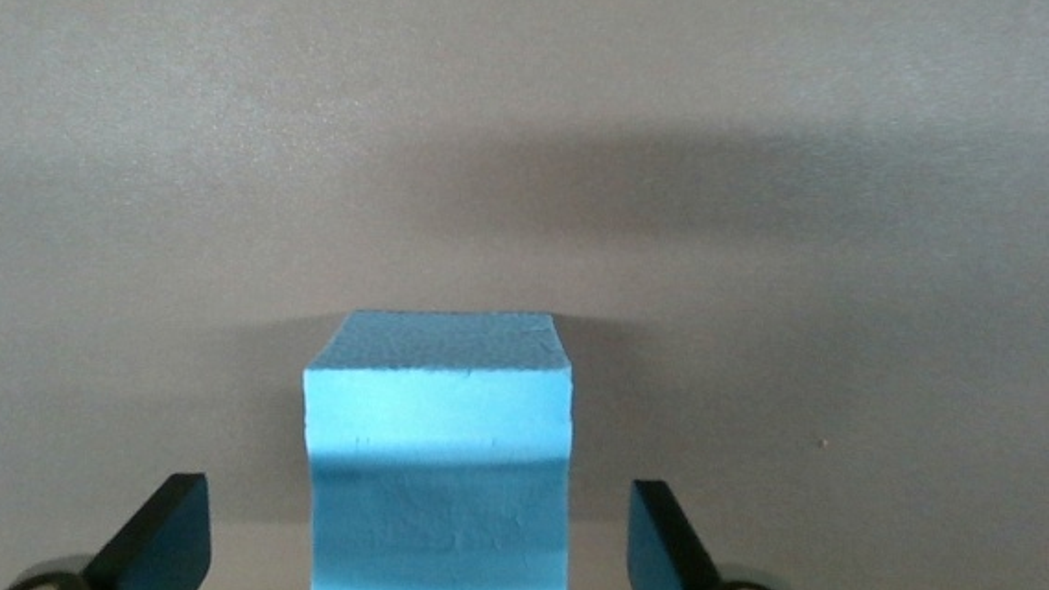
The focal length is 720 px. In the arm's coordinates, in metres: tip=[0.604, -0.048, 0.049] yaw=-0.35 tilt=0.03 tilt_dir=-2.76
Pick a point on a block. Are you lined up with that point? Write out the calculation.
Block: at (439, 483)
Where the gripper would land: (419, 521)
Offset right in the picture: about 0.006 m
Offset up in the picture: about 0.016 m
Picture right, in the arm's axes = (cos(yaw), sin(yaw)) = (cos(-0.35), sin(-0.35)) = (0.939, -0.343)
Picture up, in the arm's axes = (-sin(yaw), cos(yaw)) = (0.343, 0.939)
Move = offset right * picture right + offset up * picture up = 0.006 * (0.939, -0.343) + 0.016 * (0.343, 0.939) = (0.011, 0.013) m
New position = tip + move = (0.604, -0.048) + (0.011, 0.013) = (0.615, -0.035) m
Length of the move = sqrt(0.011^2 + 0.013^2) = 0.017 m
Lined up (within 0.02 m)? 0.017 < 0.02, so yes
